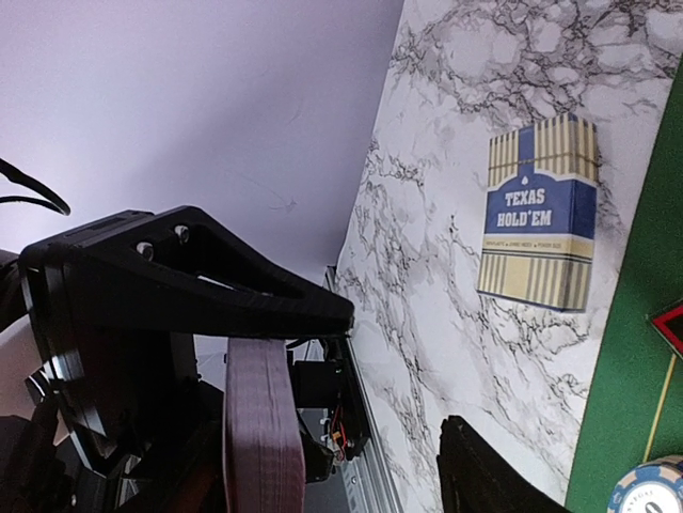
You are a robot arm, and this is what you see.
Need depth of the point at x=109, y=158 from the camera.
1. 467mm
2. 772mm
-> 1
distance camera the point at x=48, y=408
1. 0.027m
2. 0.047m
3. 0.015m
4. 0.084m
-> 4
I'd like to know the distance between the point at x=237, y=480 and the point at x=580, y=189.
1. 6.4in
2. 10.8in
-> 1
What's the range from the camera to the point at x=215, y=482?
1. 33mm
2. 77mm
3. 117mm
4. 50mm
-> 2
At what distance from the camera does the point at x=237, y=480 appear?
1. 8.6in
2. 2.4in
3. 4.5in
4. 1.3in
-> 2
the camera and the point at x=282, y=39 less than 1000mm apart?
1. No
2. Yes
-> 2
